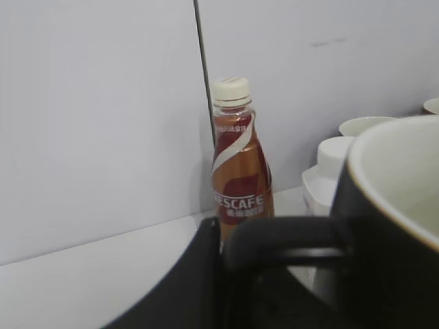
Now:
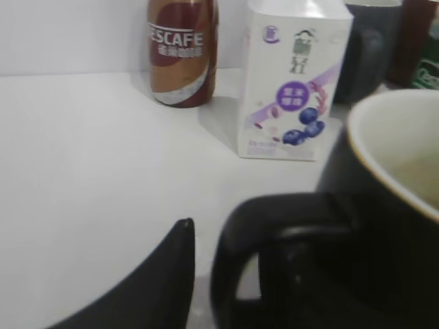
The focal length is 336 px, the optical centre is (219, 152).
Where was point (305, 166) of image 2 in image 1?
hidden
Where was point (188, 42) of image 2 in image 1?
[252, 204]
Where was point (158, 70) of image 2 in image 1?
[228, 228]
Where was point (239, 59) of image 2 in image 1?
[283, 182]
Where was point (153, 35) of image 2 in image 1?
[221, 202]
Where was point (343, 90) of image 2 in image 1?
hidden
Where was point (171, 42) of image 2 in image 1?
[237, 206]
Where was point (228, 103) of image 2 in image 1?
hidden
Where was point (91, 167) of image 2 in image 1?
out of view
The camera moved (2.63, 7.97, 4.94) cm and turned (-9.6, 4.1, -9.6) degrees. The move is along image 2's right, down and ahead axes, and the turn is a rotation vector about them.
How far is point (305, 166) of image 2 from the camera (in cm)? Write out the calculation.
In image 1: hidden, so can't triangulate
Depth ≈ 22.3 cm
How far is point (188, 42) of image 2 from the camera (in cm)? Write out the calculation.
In image 1: (252, 204)
Lens distortion: small
With the camera's turn undone = (252, 204) rotated by (9.6, -4.1, 9.6) degrees = (223, 150)
Disparity in y = 150 − 42 = 108 px
Pixels from centre = 150 − 152 = -2 px
Depth = (focal length × move down − pixels from centre × move ahead) ÷ disparity = (336 × 7.97 − (-2) × 4.94) ÷ 108 = (2677.92 − (-9.88)) ÷ 108 = 2687.8 ÷ 108 = 24.9 cm
